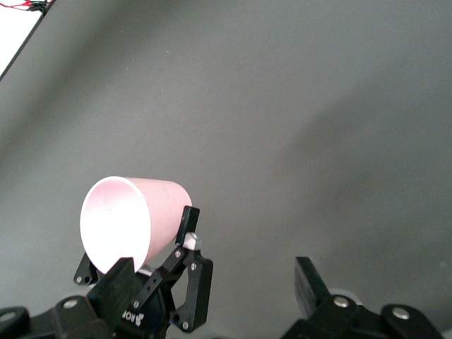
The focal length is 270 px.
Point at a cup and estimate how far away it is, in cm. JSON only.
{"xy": [134, 219], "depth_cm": 24.6}
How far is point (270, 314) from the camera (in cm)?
74.8
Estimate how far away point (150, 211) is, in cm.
20.7
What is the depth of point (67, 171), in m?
0.711
